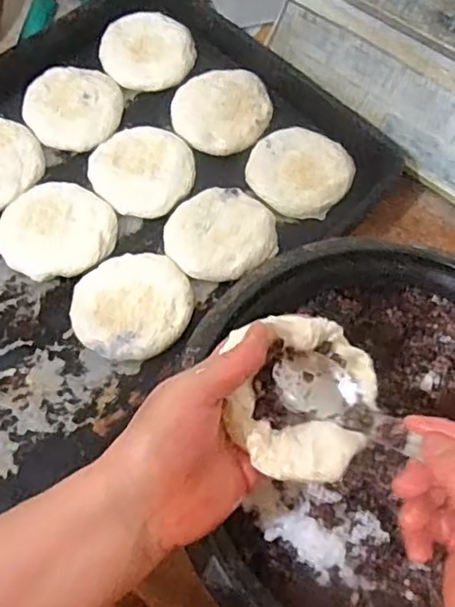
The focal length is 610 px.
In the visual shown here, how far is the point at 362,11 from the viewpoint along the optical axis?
2.024 feet

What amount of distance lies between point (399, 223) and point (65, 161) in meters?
0.368

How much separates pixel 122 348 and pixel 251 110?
301 millimetres

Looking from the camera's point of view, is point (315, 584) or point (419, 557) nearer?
point (419, 557)

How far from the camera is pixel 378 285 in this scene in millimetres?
487

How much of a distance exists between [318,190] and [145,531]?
0.398 m

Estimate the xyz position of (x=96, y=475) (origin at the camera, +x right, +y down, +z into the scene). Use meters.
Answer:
(-0.068, 0.090, 0.325)

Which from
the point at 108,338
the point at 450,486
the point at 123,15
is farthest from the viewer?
the point at 123,15

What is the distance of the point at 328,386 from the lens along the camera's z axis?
38.6 cm

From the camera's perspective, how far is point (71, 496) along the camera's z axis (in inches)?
12.72

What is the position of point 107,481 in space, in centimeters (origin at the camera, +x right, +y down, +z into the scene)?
(-6.1, 9.0, 31.8)

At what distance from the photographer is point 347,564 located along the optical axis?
404 millimetres

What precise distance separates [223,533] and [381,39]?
1.642 ft

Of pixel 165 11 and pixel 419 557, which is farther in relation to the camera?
pixel 165 11

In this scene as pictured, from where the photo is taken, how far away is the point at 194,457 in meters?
0.328

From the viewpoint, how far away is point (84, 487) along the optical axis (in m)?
0.323

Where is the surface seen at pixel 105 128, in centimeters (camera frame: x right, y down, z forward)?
(-13.4, -19.2, 65.9)

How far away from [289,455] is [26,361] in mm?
311

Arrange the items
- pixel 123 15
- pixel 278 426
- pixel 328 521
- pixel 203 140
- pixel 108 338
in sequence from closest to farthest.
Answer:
pixel 278 426, pixel 328 521, pixel 108 338, pixel 203 140, pixel 123 15

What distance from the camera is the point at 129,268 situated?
23.00 inches

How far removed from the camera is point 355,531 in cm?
40.6

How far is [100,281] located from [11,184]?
0.156 m

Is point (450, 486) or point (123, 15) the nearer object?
point (450, 486)
